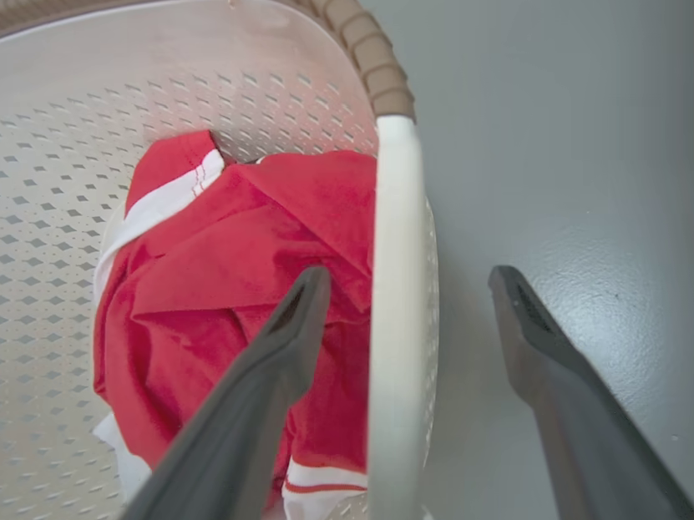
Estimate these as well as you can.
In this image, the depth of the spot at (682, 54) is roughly 18 centimetres.
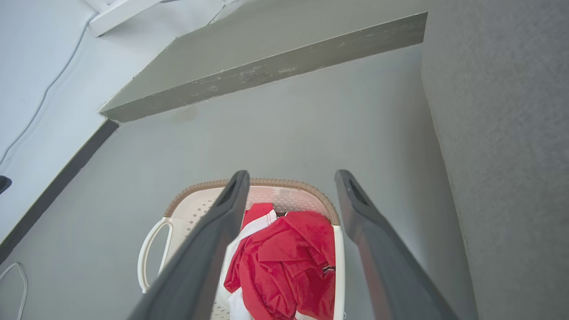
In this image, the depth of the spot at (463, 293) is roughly 28 centimetres.
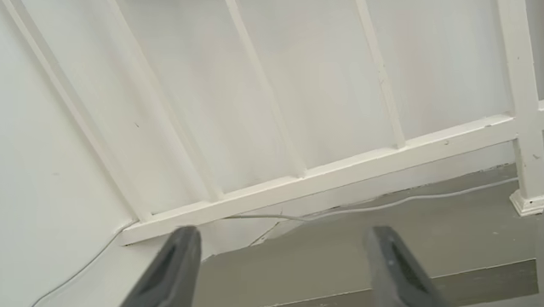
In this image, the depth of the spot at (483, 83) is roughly 93 centimetres.
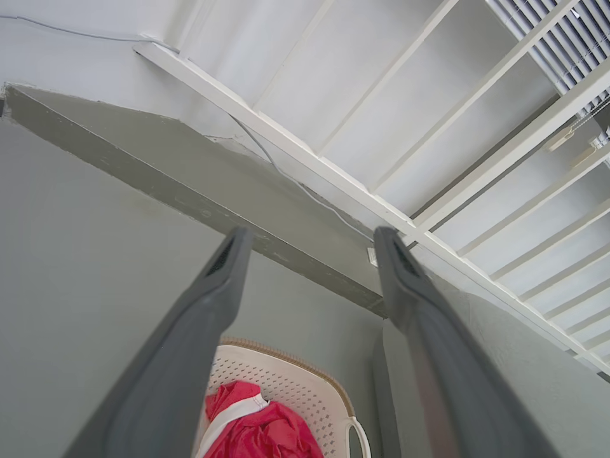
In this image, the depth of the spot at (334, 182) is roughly 83 centimetres.
